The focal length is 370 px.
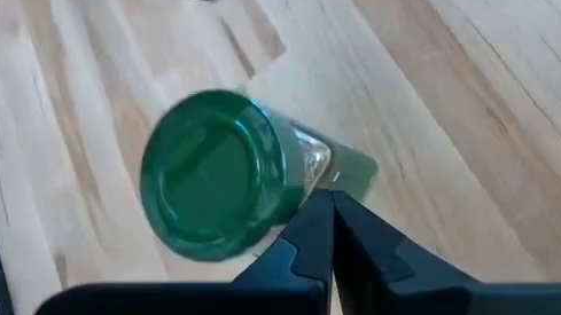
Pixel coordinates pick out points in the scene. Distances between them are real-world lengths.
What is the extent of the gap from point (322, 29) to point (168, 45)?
0.354 feet

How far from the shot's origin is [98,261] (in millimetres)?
254

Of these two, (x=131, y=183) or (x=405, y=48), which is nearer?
(x=405, y=48)

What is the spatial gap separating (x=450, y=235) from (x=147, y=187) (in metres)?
0.134

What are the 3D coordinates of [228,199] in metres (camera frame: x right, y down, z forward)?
(-0.012, 0.010, 0.089)

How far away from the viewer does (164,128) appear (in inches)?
3.86

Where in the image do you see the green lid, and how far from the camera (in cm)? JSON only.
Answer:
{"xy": [209, 176], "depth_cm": 9.2}

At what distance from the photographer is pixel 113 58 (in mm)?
266

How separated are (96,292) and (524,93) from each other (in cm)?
18.0

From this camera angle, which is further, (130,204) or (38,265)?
(38,265)

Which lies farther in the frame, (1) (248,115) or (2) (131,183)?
(2) (131,183)

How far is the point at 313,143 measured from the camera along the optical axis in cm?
11.5

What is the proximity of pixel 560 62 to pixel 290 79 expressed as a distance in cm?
12.7

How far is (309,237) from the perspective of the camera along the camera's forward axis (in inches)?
2.93

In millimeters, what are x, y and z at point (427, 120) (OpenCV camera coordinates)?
(71, -18, 175)

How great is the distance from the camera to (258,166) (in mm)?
88

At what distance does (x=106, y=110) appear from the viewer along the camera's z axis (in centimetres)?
26.4

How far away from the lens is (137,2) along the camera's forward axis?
0.261 meters
